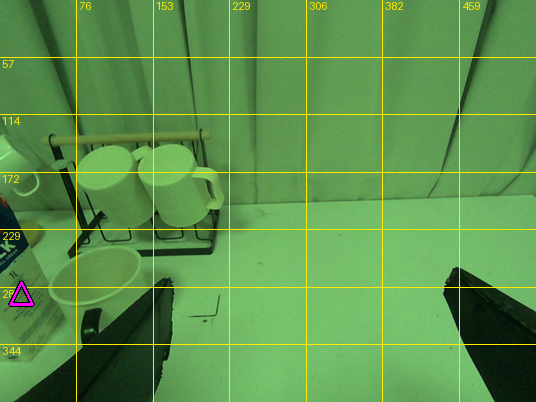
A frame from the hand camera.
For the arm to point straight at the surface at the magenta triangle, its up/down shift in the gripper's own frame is 7.4 inches down.
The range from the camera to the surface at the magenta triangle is 13.8 inches.
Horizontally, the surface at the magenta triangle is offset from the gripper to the left.
